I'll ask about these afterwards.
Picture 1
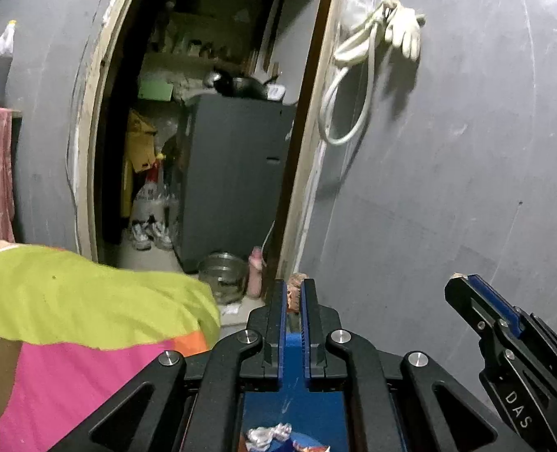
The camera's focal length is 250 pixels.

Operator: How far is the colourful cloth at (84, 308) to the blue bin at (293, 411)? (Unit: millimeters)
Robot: 414 mm
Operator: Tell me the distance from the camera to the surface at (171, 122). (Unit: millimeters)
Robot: 1571 mm
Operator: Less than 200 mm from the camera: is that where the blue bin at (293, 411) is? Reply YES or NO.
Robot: NO
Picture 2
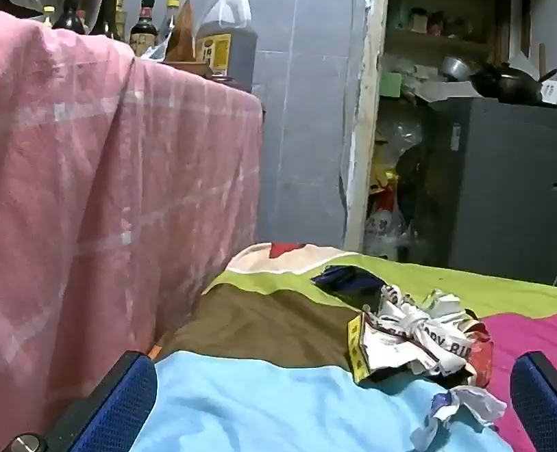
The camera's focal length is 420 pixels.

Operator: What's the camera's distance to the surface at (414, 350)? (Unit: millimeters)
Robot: 299 mm
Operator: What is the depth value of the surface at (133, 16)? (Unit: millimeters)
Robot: 909 mm
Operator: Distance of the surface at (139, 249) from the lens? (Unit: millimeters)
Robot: 350 mm
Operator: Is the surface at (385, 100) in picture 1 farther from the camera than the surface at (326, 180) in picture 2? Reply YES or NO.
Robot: NO
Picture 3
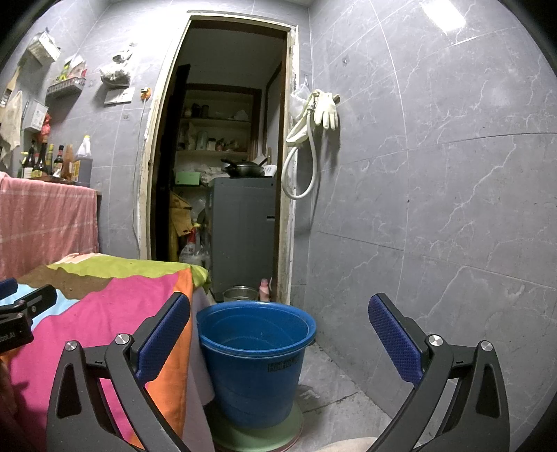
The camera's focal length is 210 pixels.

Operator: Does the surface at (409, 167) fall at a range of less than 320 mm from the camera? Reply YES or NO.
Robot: NO
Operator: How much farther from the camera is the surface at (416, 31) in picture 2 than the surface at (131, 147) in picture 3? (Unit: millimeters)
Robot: 1211 mm
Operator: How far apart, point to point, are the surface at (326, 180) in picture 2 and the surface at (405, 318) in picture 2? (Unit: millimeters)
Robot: 651 mm
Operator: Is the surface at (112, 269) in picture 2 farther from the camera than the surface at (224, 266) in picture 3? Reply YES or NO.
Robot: NO
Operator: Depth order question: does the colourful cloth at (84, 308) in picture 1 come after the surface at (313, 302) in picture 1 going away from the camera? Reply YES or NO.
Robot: YES
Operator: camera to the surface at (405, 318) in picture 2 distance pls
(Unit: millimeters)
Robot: 331 mm
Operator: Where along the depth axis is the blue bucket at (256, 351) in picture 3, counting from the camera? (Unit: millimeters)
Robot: 310 mm
